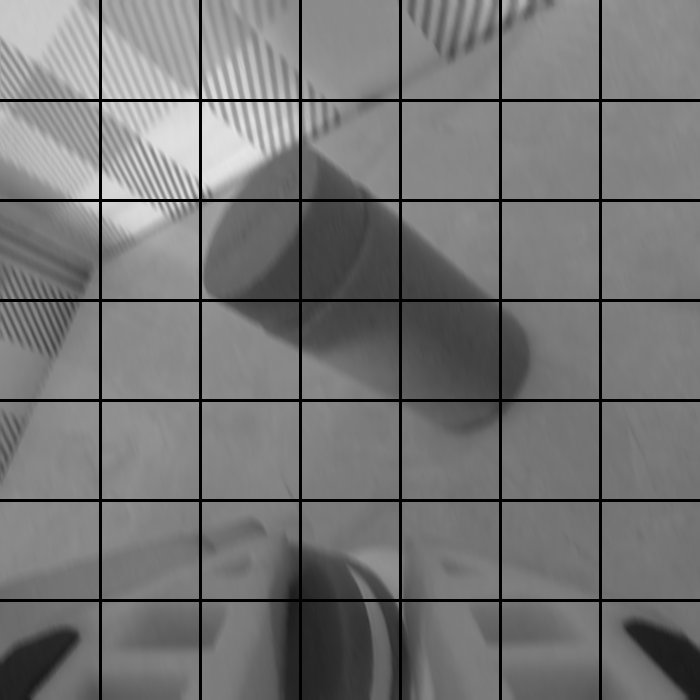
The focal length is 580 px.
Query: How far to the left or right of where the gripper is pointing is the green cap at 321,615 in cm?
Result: Left by 0.4 cm.
